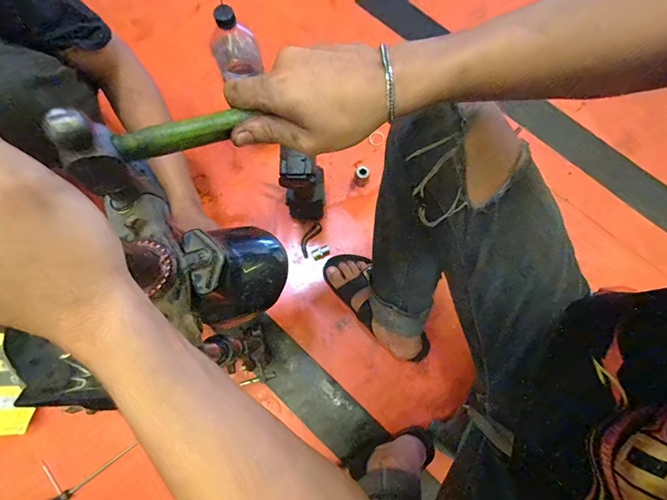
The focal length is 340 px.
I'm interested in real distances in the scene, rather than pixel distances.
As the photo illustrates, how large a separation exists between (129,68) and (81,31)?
0.066 metres

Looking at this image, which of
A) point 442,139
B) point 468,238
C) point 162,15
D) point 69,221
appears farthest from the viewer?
point 162,15

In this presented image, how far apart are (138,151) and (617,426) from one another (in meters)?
0.398

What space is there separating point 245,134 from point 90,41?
15.05 inches

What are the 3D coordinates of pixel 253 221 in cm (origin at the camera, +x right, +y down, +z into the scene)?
(-19.3, -6.9, 82.9)

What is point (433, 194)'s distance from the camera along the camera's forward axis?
0.401m

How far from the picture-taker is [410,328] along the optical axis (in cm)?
59.3

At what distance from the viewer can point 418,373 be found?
2.326ft

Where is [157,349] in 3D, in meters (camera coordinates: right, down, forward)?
(-0.084, 0.047, 0.164)

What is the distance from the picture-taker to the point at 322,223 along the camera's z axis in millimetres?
815

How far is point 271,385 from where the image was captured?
70.8 centimetres

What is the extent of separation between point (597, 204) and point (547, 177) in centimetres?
12.3

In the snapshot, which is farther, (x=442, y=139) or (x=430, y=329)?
(x=430, y=329)

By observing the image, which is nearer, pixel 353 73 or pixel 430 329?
pixel 353 73

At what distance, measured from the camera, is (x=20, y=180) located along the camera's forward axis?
0.126 metres

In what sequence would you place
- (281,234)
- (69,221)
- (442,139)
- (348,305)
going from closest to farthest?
(69,221)
(442,139)
(348,305)
(281,234)

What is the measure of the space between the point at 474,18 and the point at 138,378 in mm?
1363

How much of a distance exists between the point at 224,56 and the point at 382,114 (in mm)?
502

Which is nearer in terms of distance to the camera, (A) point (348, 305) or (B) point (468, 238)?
(B) point (468, 238)

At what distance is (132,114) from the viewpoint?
51.8cm

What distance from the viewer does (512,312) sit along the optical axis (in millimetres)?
418

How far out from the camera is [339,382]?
0.722m

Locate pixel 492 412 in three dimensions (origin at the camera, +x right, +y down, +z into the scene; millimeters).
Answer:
(206, 211, 445)
